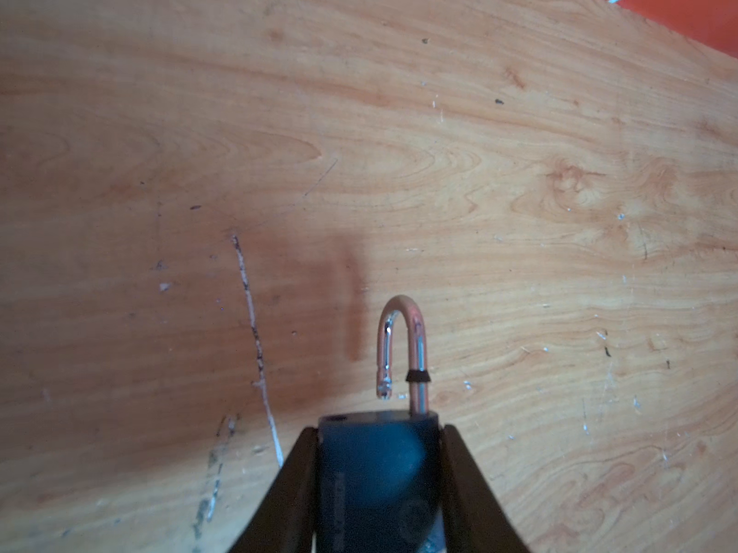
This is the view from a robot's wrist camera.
(1) The bench at pixel (549, 191) is how far from the camera (mm)?
Solution: 195 millimetres.
(2) How far is pixel (457, 409) beyond the blue lock at pixel (378, 478) as seen from the camera (mm)?
Solution: 64 millimetres.
(3) Does the camera see pixel (723, 236) from a shorter distance than pixel (160, 443)? (Y/N)
Solution: N.
(4) pixel (289, 346) further than 300 millimetres from cam
(Y/N)
Solution: N.
(5) How far apart, point to point, are the bench at pixel (549, 191) and the blue lock at pixel (378, 478) (mm)?
Solution: 186 millimetres.
